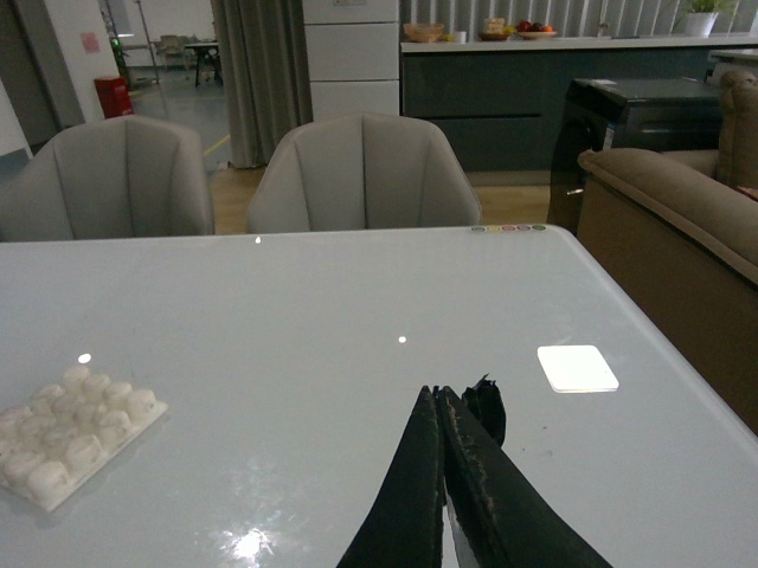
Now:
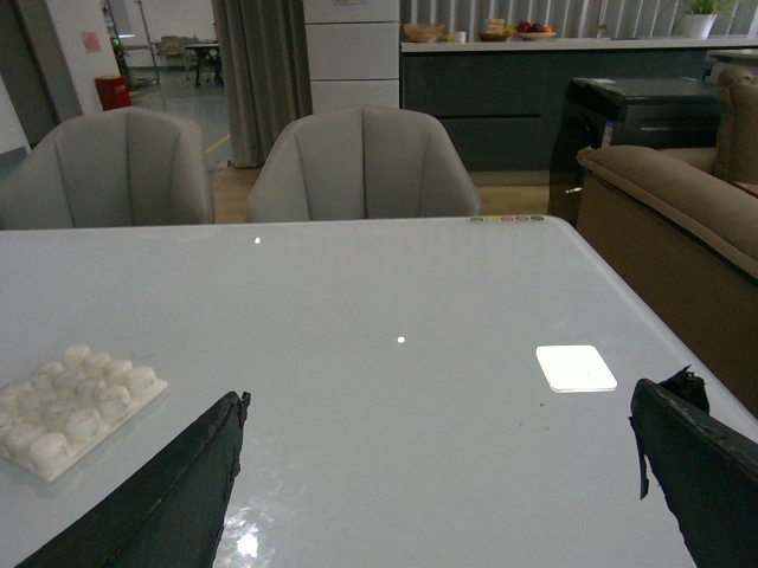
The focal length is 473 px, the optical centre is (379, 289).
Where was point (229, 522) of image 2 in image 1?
[229, 554]
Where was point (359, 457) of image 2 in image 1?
[360, 484]
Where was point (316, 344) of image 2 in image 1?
[317, 363]
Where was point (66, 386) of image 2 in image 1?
[66, 410]
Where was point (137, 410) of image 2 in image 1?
[138, 434]
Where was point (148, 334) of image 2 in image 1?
[148, 352]
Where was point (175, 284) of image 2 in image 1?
[175, 299]
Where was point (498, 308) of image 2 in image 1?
[499, 323]
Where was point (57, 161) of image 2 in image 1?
[56, 170]
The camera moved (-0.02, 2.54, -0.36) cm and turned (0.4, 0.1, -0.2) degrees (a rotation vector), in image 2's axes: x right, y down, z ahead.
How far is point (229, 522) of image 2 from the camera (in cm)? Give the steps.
Match in image 1: (229, 554)
Lens distortion: small
Without the rotation = (229, 554) rotated by (-0.4, -0.1, 0.2) degrees = (227, 558)
Disparity in y = 558 − 522 = 36 px
Pixels from centre = 558 − 289 = 269 px
Depth = (focal length × move down − pixels from centre × move ahead) ÷ disparity = (473 × 2.54 − 269 × (-0.36)) ÷ 36 = (1201.42 − (-96.84)) ÷ 36 = 1298.26 ÷ 36 = 36.1 cm
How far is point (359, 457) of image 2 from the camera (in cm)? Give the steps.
Match in image 1: (360, 484)
Lens distortion: small
Without the rotation = (360, 484) rotated by (-0.4, -0.1, 0.2) degrees = (358, 488)
Disparity in y = 488 − 457 = 31 px
Pixels from centre = 488 − 289 = 199 px
Depth = (focal length × move down − pixels from centre × move ahead) ÷ disparity = (473 × 2.54 − 199 × (-0.36)) ÷ 31 = (1201.42 − (-71.64)) ÷ 31 = 1273.06 ÷ 31 = 41.1 cm
